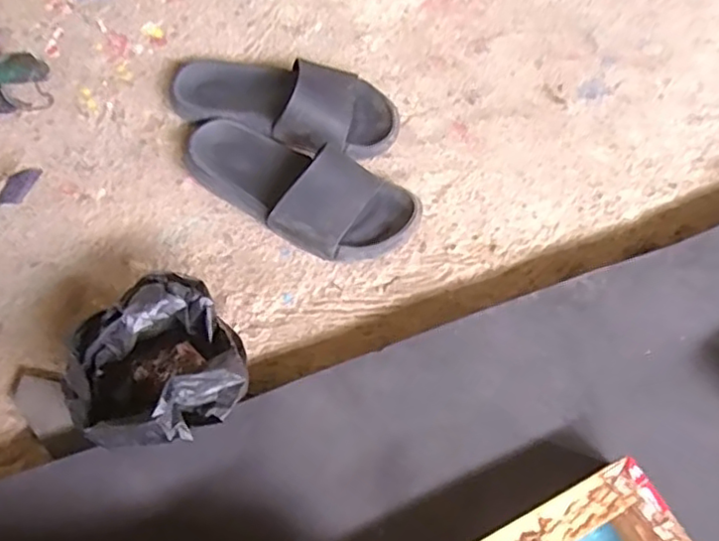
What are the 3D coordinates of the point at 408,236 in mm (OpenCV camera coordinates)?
(52, -36, 696)

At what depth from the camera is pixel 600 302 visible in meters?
0.633

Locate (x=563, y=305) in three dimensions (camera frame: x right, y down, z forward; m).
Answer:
(0.200, 0.034, 0.633)

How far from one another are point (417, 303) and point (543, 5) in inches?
19.05

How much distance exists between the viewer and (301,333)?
66.7cm

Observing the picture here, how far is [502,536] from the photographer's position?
0.508 meters

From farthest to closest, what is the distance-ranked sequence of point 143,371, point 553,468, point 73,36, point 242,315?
point 73,36, point 242,315, point 143,371, point 553,468

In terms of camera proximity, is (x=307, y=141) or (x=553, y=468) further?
(x=307, y=141)

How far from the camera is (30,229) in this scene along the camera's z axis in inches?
27.99

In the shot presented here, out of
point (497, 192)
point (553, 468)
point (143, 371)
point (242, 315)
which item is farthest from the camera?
point (497, 192)

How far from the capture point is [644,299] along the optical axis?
64.0 centimetres

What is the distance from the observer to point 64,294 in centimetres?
67.1

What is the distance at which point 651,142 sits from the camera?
0.782 m

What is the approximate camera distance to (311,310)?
0.679 m

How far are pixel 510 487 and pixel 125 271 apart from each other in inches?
17.85

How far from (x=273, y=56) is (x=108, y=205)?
291 millimetres

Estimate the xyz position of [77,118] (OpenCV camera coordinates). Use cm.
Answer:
(-35.0, -18.8, 77.9)

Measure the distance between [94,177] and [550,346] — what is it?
0.545 meters

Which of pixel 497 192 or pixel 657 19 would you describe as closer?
pixel 497 192

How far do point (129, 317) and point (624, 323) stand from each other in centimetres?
46.6

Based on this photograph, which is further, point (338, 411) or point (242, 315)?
point (242, 315)

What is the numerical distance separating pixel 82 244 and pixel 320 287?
273mm

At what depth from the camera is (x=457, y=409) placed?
0.585 metres
